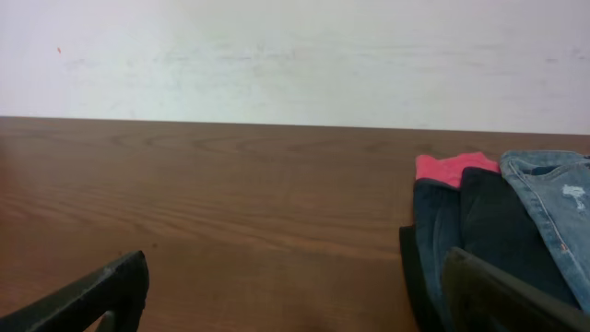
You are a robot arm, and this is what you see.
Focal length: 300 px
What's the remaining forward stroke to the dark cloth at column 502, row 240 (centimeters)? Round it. Roughly 15 centimeters.
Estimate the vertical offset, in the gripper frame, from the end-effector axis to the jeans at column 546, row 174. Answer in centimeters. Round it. The TCP, moving up or down in the end effector's frame to center on the jeans at column 546, row 174, needs to go 9 centimeters down.
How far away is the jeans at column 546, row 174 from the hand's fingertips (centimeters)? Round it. 41 centimeters from the fingertips.
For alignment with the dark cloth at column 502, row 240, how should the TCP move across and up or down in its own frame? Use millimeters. It's 191 millimeters to the right and 104 millimeters down in the gripper's frame.
